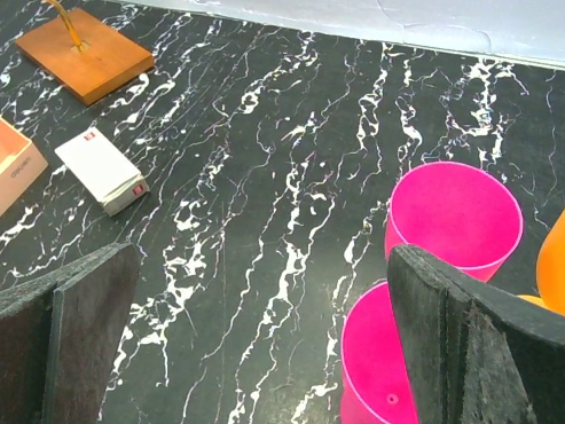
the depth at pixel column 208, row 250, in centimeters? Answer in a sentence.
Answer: Pixel column 208, row 250 sits 47.6 cm from the camera.
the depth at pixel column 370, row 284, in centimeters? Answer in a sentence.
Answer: Pixel column 370, row 284 sits 44.1 cm from the camera.
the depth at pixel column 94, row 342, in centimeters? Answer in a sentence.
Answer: Pixel column 94, row 342 sits 11.8 cm from the camera.
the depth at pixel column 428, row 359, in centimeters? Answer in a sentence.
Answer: Pixel column 428, row 359 sits 11.4 cm from the camera.
